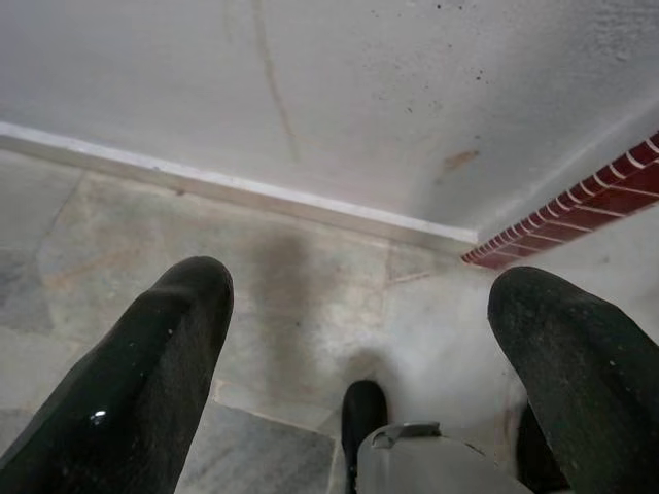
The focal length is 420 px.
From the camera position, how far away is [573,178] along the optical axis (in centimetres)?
36.4

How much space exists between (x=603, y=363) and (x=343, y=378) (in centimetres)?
65.5

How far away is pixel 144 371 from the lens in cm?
6.0

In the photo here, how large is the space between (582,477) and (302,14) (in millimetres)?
268

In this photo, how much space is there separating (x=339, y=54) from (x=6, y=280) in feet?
2.239

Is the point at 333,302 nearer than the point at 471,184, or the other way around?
the point at 471,184

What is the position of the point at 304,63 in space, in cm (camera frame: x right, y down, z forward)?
(-2.3, -13.3, 30.0)

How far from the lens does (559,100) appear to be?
274 mm

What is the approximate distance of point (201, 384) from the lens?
82 millimetres

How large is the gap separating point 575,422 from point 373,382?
0.643 meters

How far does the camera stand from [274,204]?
627mm

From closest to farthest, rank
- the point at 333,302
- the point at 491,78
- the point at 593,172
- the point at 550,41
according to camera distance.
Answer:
1. the point at 550,41
2. the point at 491,78
3. the point at 593,172
4. the point at 333,302

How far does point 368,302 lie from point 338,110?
42.5cm

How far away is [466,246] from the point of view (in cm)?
66.2

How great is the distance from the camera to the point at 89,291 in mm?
665

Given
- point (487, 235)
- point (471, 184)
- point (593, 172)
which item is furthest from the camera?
point (487, 235)

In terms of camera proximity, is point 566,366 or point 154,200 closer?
point 566,366

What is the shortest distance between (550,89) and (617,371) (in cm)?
25.6

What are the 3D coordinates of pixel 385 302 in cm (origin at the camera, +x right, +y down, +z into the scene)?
(8.5, 9.4, 71.6)

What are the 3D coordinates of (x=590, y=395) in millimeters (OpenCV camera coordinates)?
(41, 24, 67)

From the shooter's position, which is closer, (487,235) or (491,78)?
(491,78)

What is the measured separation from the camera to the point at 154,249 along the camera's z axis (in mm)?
672

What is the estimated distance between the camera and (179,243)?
67.0 centimetres
